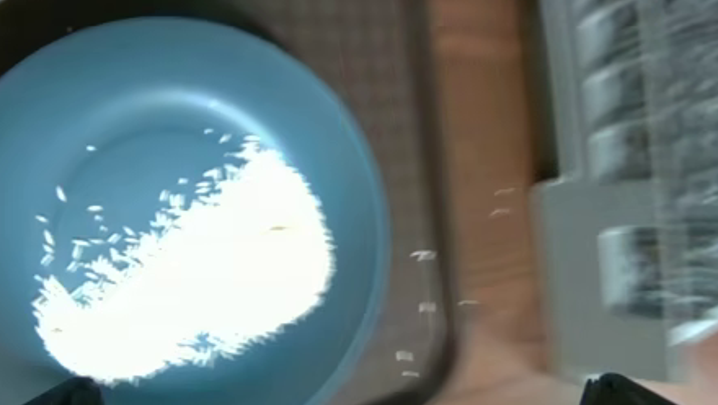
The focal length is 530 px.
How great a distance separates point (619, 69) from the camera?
14.05 inches

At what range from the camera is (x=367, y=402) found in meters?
0.341

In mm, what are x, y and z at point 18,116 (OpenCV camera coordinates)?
(-154, -39, 234)

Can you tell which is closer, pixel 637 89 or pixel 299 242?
pixel 299 242

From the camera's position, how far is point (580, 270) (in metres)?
0.403

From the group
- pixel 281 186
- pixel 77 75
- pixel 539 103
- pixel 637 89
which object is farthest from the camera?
pixel 539 103

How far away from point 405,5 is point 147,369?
0.906ft

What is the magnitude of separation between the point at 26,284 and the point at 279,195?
135 mm

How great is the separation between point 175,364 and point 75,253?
77mm

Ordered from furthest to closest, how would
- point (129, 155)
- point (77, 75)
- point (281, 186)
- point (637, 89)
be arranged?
point (637, 89) > point (281, 186) > point (129, 155) > point (77, 75)

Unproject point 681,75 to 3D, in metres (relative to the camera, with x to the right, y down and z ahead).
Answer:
(0.294, -0.115, 0.493)

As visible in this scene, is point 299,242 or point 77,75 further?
point 299,242

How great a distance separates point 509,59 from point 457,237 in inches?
5.76

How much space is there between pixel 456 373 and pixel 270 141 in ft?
0.699

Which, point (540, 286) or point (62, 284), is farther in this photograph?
point (540, 286)

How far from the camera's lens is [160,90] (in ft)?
0.892

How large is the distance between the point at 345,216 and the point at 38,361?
173 mm

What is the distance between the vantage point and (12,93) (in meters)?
0.226

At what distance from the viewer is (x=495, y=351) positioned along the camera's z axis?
40.2 centimetres

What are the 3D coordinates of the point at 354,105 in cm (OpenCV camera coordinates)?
(-0.3, -6.1, 33.8)

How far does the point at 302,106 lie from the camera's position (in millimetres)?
302

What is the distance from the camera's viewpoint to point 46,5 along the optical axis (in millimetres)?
247

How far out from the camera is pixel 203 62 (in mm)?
280
